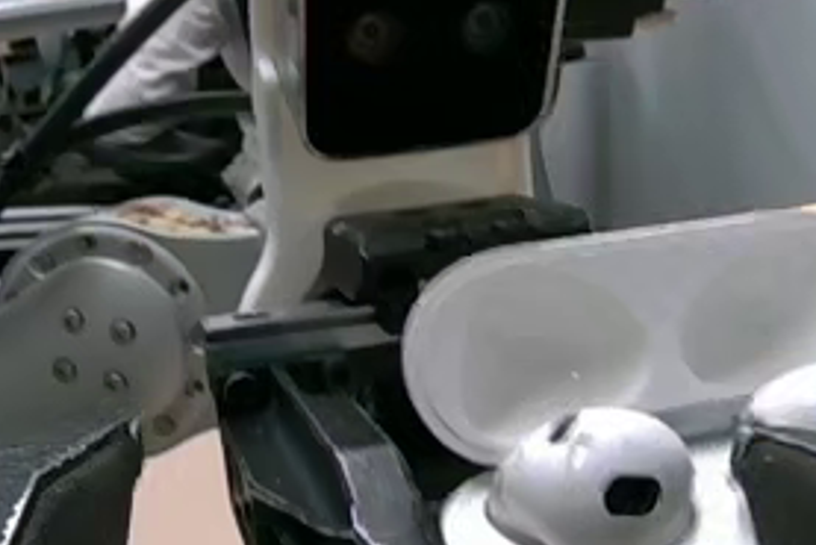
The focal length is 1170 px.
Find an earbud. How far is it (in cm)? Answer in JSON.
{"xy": [590, 493], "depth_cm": 11.6}
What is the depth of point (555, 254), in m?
0.149
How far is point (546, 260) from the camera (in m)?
0.149
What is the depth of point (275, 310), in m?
0.191
